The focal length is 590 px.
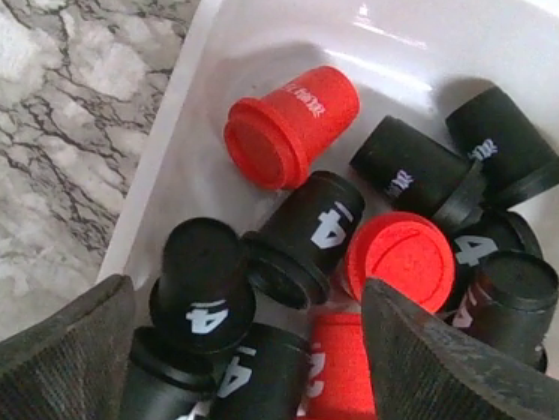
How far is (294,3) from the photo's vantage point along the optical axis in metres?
0.205

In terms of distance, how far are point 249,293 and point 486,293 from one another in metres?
0.075

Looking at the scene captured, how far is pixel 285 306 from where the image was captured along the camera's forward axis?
0.218 m

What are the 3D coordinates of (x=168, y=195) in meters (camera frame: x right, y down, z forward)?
(-0.038, -0.005, 0.201)

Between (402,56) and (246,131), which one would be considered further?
(402,56)

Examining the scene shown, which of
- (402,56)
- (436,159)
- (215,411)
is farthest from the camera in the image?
(402,56)

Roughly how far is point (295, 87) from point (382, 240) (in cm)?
6.1

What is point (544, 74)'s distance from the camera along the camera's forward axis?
0.213 meters

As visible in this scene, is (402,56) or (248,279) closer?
(248,279)

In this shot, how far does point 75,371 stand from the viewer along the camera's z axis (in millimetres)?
103

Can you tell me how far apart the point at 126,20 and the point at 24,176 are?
0.070 m

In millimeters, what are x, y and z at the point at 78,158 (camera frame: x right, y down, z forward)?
(-74, -19, 213)

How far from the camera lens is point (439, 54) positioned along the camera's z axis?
0.735ft

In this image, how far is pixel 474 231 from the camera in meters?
0.217

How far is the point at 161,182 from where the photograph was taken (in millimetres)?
159

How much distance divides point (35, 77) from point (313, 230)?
0.117 m

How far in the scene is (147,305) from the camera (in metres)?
0.206

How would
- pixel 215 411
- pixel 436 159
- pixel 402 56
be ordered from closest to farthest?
pixel 215 411
pixel 436 159
pixel 402 56

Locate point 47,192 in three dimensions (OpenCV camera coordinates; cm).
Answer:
(-8.4, -0.6, 20.9)

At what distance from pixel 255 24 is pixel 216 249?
0.286 feet

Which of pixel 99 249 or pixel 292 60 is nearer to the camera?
pixel 99 249

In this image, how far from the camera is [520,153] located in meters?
0.217
